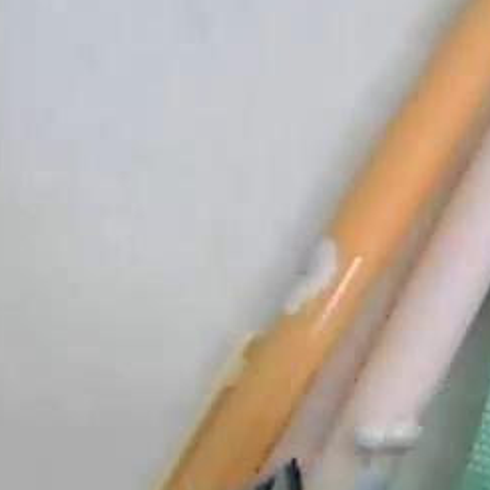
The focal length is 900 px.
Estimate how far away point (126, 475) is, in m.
0.155
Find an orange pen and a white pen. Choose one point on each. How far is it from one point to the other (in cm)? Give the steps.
Orange pen: pixel (245, 419), depth ≈ 14.7 cm
White pen: pixel (441, 299), depth ≈ 14.4 cm
Offset in the image plane ≈ 3.7 cm
Depth offset = 14.7 - 14.4 = 0.3 cm
Straight-line distance = √(offset in the image plane² + depth offset²) = √(3.7² + 0.3²) = 3.7 cm
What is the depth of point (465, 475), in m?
0.144
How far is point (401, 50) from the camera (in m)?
0.154
